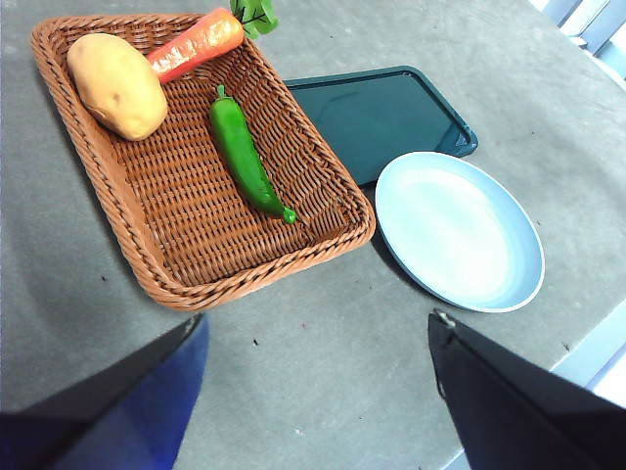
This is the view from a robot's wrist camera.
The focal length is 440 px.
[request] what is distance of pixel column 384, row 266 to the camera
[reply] 16.9in
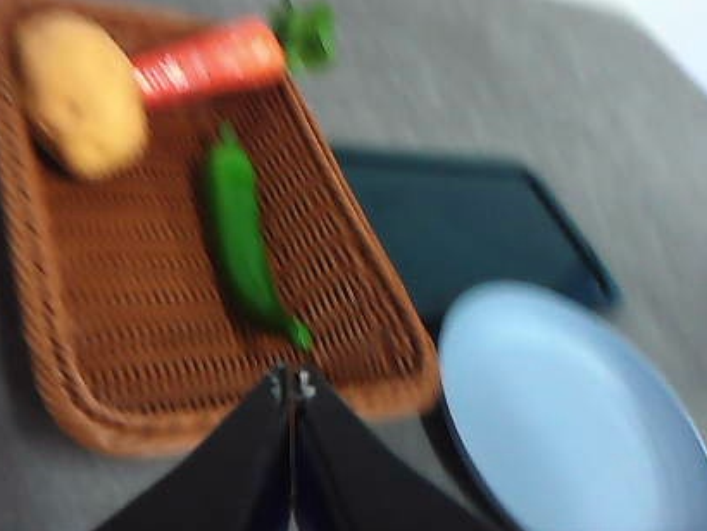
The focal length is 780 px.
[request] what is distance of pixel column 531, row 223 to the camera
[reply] 25.4in
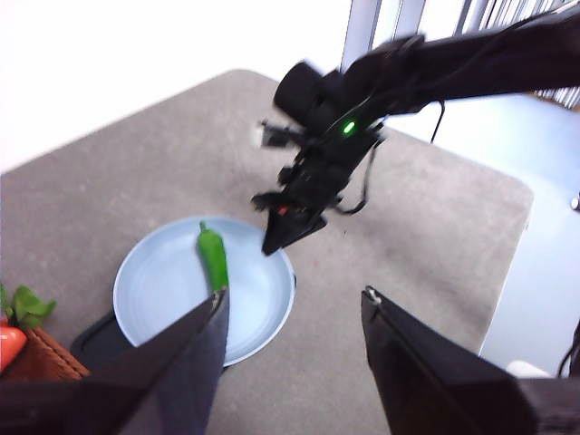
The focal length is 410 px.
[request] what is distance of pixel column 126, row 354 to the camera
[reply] 3.5in
